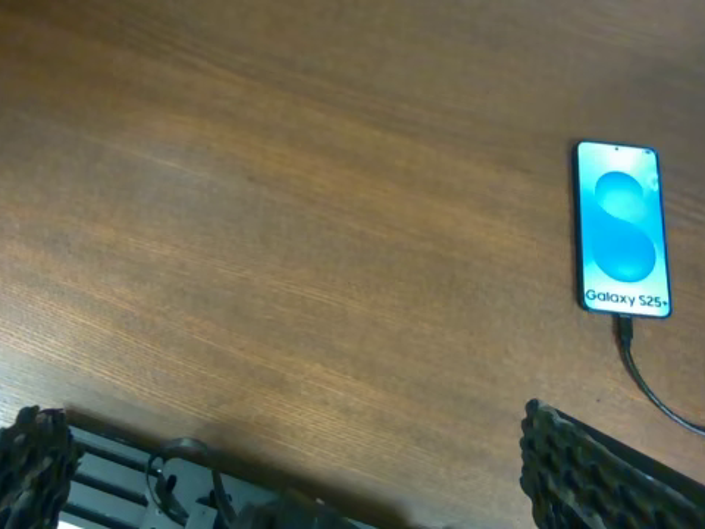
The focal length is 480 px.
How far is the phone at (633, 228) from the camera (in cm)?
43.0
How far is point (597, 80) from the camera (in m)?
0.46
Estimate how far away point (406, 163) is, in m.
0.43
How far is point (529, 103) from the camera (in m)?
0.45
